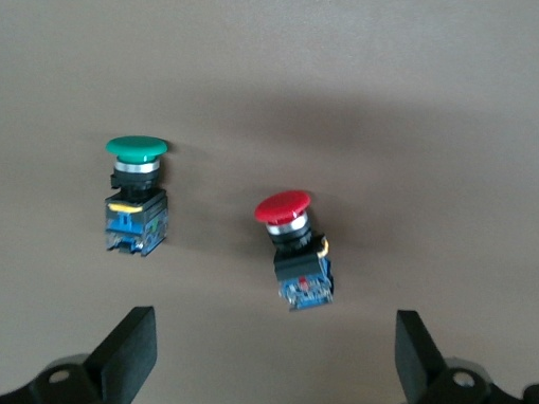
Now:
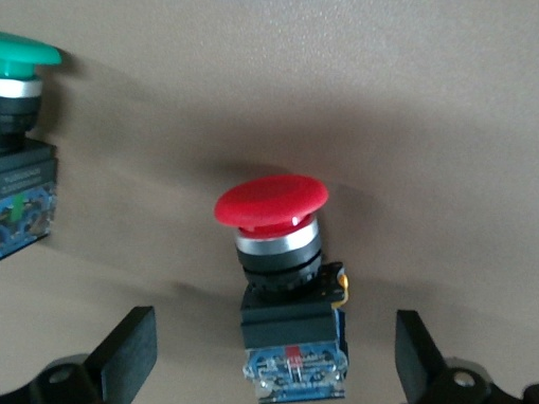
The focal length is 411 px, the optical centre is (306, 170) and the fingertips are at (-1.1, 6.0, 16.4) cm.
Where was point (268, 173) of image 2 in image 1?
[279, 190]
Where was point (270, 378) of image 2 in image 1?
[293, 296]
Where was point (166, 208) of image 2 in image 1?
[228, 215]
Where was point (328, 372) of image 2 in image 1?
[322, 289]
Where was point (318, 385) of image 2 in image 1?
[317, 297]
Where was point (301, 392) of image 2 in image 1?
[309, 302]
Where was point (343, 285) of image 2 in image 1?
[325, 245]
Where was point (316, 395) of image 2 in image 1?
[317, 303]
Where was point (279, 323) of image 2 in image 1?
[293, 267]
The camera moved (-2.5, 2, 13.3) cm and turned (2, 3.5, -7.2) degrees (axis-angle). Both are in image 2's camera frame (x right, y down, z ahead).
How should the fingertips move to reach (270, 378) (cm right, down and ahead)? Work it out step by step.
Same point in image 1: (293, 296)
Lens distortion: small
With the camera's turn undone = (293, 296) rotated by (-2, -3.5, 7.2) degrees = (251, 308)
Disparity in y = 308 - 378 = -70 px
Pixels from centre = 308 - 170 = 138 px
Depth = (focal length × move down - pixels from centre × move ahead) / disparity = (411 × 2 - 138 × 13.3) / (-70) = (822 - 1835.4) / (-70) = -1013.4 / (-70) = 14.5 cm
Right of the camera = (x - centre x) × depth / focal length = (270 - 306) × 14.5 / 411 = -1.3 cm
Down from the camera = (y - centre y) × depth / focal length = (378 - 170) × 14.5 / 411 = 7.3 cm
From the fingertips = (right, down, depth) - fingertips = (-1.3, 7.3, 14.5) - (-1.1, 6.0, 16.4) = (-0.2, 1.3, -1.9) cm
Would the fingertips close on that exact spot? maybe
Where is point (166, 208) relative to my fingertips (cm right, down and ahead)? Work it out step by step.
Same point in image 1: (228, 215)
Lens distortion: small
With the camera's turn undone = (228, 215) rotated by (-2, -3.5, 7.2) degrees = (195, 218)
Disparity in x = 195 - 166 = 29 px
Pixels from centre = 195 - 306 = -111 px
Depth = (focal length × move right - pixels from centre × move ahead) / disparity = (411 × (-2.5) - (-111) × 13.3) / 29 = (-1027.5 - (-1476.3)) / 29 = 448.8 / 29 = 15.5 cm
Right of the camera = (x - centre x) × depth / focal length = (166 - 306) × 15.5 / 411 = -5.3 cm
Down from the camera = (y - centre y) × depth / focal length = (208 - 170) × 15.5 / 411 = 1.4 cm
From the fingertips = (right, down, depth) - fingertips = (-5.3, 1.4, 15.5) - (-1.1, 6.0, 16.4) = (-4.2, -4.6, -0.9) cm
Would the fingertips close on that exact spot? no
